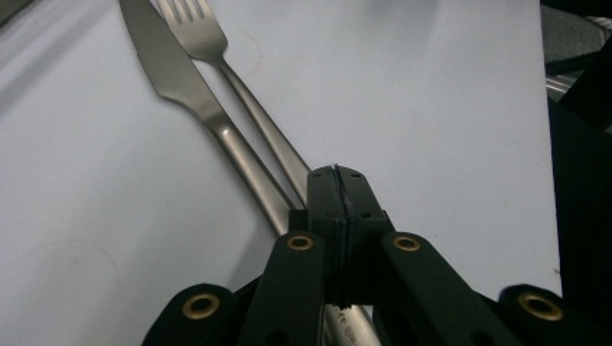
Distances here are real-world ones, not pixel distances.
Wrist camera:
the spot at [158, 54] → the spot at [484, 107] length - 0.16m.
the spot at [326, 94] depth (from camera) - 0.15m.
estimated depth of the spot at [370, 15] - 0.18m.
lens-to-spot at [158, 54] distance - 0.15m.
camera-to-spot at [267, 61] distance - 0.16m.
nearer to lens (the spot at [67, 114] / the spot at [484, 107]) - The spot at [67, 114].
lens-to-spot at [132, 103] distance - 0.14m.
